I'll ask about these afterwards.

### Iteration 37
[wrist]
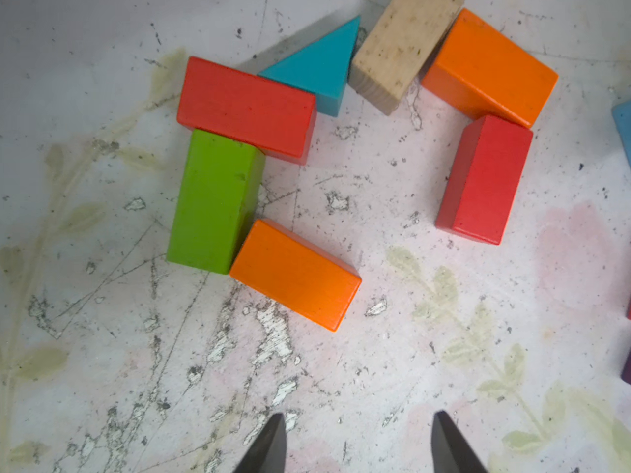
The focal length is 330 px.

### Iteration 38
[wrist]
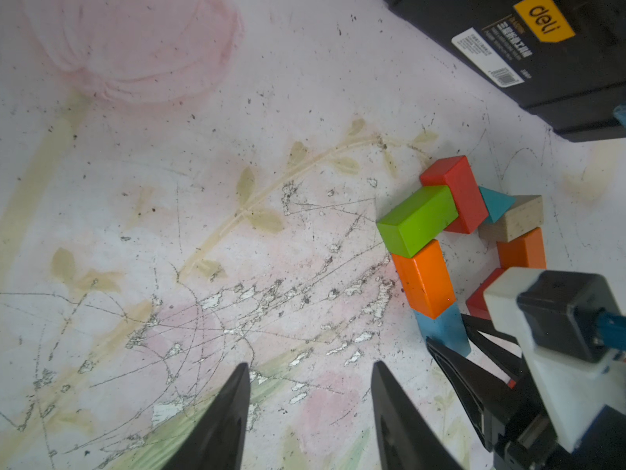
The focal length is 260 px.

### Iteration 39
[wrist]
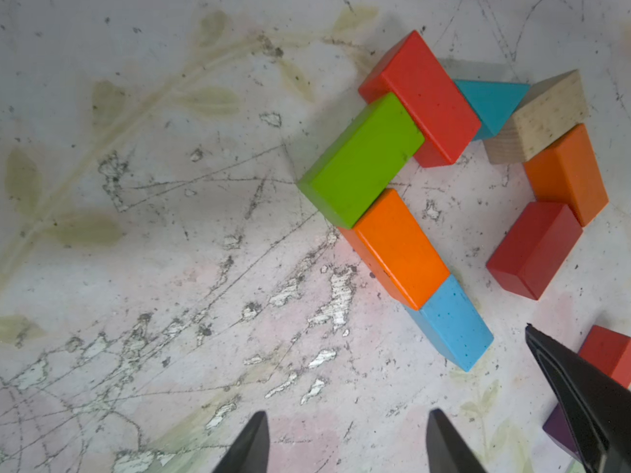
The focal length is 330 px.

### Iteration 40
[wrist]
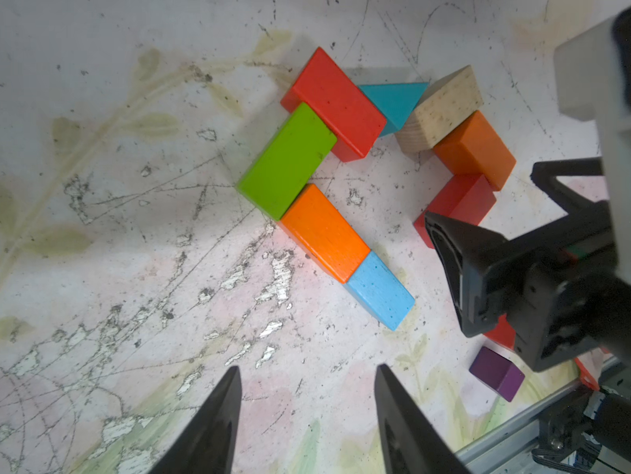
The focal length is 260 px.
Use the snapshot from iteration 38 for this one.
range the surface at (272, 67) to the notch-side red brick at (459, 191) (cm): 17.7
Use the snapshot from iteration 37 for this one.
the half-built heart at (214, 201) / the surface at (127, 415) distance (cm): 13.2
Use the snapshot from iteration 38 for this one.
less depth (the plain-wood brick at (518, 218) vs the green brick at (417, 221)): green brick
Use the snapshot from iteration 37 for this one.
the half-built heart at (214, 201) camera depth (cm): 16.5
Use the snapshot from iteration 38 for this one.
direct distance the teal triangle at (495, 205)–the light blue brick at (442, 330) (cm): 11.8
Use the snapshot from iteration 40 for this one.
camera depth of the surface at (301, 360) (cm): 20.6
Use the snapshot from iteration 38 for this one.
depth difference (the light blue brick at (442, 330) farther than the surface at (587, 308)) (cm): 10.5
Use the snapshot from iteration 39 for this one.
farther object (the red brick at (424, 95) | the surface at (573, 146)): surface at (573, 146)
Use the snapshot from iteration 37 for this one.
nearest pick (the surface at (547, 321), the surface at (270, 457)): surface at (270, 457)
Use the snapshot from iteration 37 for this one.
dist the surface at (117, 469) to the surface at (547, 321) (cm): 27.1
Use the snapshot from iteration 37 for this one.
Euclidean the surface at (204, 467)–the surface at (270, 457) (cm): 15.6
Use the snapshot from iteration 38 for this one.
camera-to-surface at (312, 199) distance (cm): 20.7
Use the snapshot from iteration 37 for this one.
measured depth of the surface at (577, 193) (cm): 18.6
